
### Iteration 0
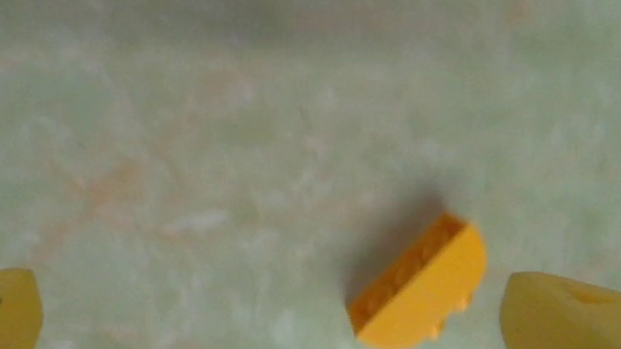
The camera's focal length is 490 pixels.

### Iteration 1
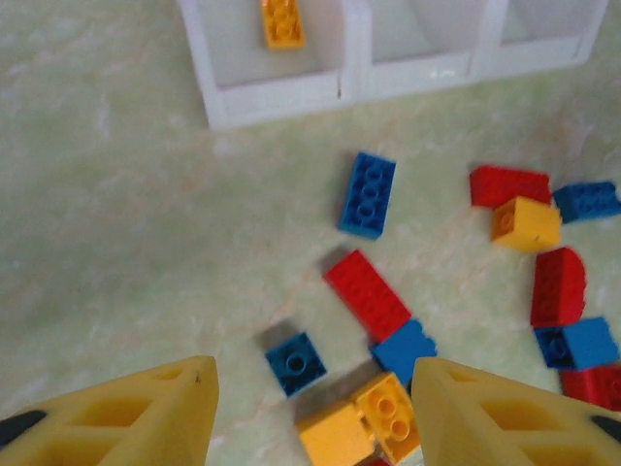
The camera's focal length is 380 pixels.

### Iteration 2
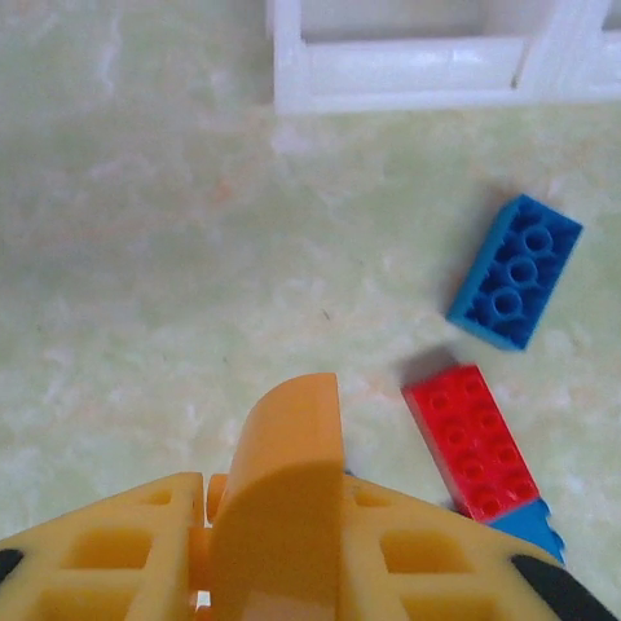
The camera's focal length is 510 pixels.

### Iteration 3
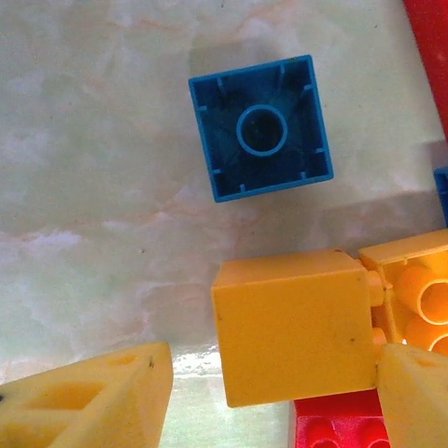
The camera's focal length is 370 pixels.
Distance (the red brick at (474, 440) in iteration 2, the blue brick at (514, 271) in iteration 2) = 78mm.
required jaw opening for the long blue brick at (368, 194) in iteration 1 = 36mm.
